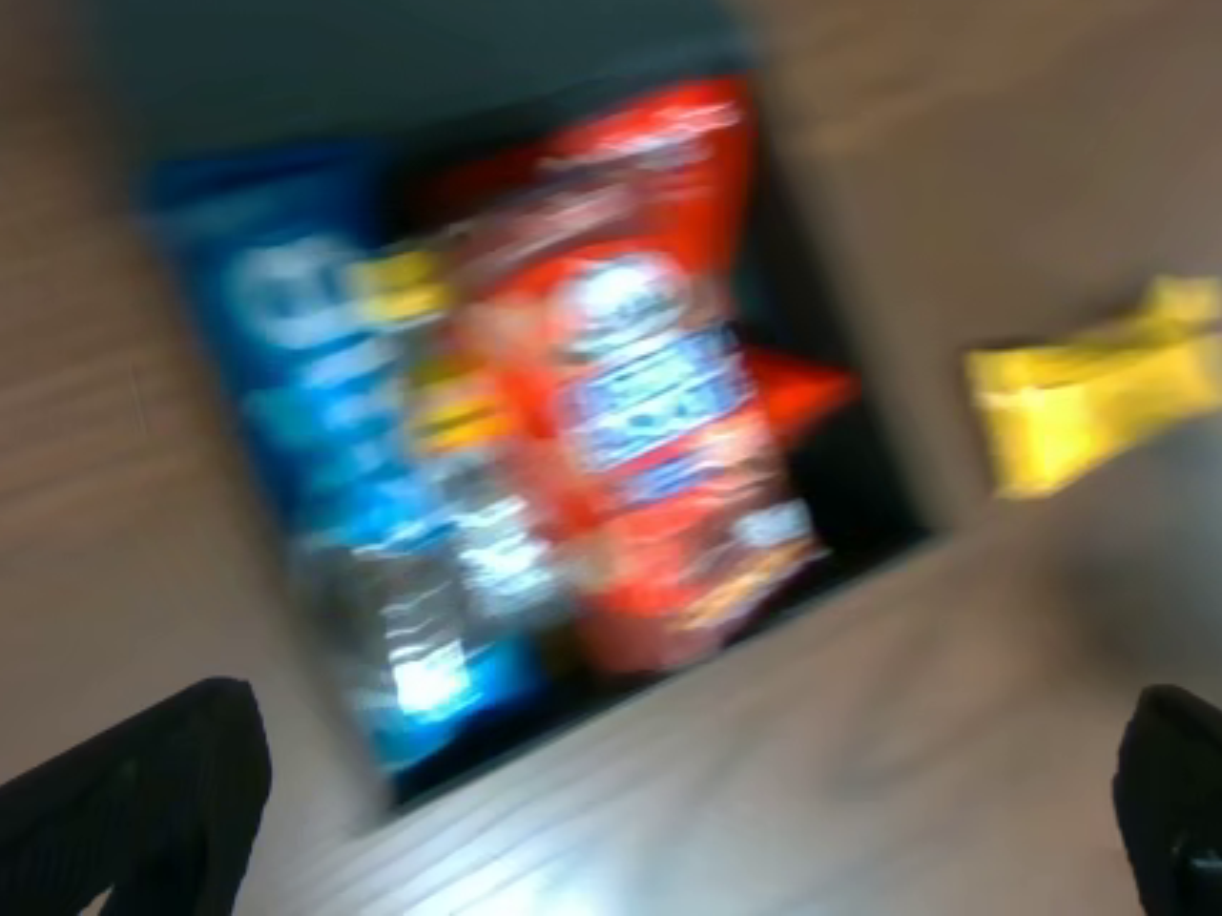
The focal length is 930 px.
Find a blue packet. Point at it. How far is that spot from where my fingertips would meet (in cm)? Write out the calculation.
Where the fingertips would meet: pixel (676, 731), depth ≈ 9.5 cm
Blue packet: pixel (256, 213), depth ≈ 25.0 cm
Ahead = object depth − fingertip depth = 25.0 − 9.5 = 15.5 cm
Right of the fingertips ≈ -11.5 cm
Down from the fingertips ≈ -8.5 cm
Total distance = √(ahead² + right² + down²) = √(15.5² + (-11.5)² + (-8.5)²) = 21.1 cm
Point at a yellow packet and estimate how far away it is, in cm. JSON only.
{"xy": [1074, 399], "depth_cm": 40.2}
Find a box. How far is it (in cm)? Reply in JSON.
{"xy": [433, 18], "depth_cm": 28.9}
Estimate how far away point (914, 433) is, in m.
0.402
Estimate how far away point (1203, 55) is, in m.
0.481
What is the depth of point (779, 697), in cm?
37.1
